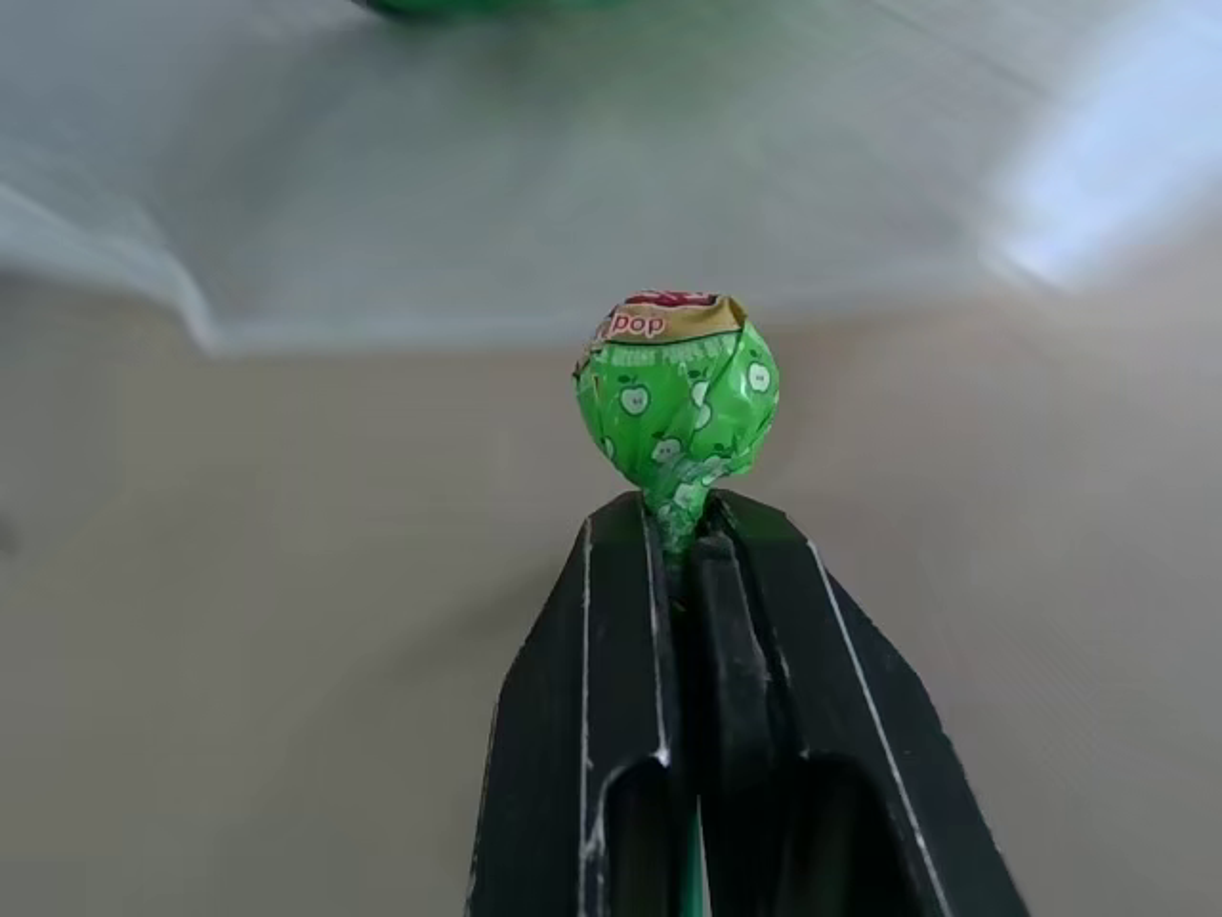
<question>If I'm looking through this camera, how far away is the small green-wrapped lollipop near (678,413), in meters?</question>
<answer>That's 0.085 meters.</answer>
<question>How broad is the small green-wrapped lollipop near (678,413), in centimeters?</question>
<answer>That'd be about 2.2 centimeters.</answer>
